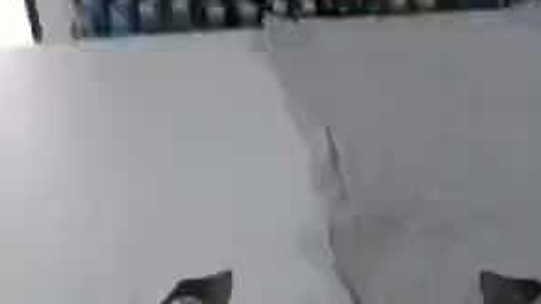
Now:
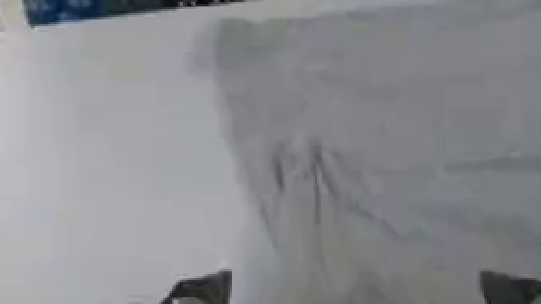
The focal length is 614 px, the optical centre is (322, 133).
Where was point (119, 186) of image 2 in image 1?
[164, 153]
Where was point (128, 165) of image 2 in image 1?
[172, 140]
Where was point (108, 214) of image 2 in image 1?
[155, 170]
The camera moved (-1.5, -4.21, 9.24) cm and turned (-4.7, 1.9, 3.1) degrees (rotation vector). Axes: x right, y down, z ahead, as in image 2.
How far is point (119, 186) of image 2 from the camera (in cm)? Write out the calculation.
Match in image 1: (164, 153)
Lens distortion: small
Without the rotation = (164, 153) rotated by (4.7, -1.9, -3.1) degrees = (142, 112)
Shift in y = 112 - 186 = -74 px
Pixels from centre = 112 - 133 = -21 px
Depth = (focal length · move down - pixels from centre · move ahead) / shift = (614 · (-4.21) - (-21) · 9.24) / (-74) = (-2584.94 - (-194.04)) / (-74) = -2390.9 / (-74) = 32.3 cm
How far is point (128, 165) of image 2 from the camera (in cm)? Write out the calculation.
Match in image 1: (172, 140)
Lens distortion: small
Without the rotation = (172, 140) rotated by (4.7, -1.9, -3.1) degrees = (149, 98)
Shift in y = 98 - 165 = -67 px
Pixels from centre = 98 - 133 = -35 px
Depth = (focal length · move down - pixels from centre · move ahead) / shift = (614 · (-4.21) - (-35) · 9.24) / (-67) = (-2584.94 - (-323.4)) / (-67) = -2261.54 / (-67) = 33.8 cm
